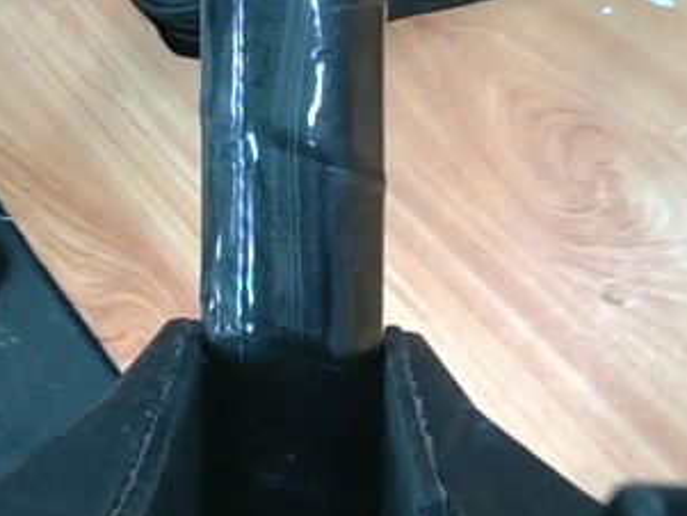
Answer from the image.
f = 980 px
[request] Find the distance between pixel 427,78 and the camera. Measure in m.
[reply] 0.288 m
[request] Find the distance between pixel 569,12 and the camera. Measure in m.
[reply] 0.262 m
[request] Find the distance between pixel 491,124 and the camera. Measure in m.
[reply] 0.275 m
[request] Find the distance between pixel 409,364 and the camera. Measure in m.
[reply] 0.123 m
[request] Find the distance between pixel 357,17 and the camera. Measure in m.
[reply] 0.126 m
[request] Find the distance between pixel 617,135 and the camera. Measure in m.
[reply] 0.253 m
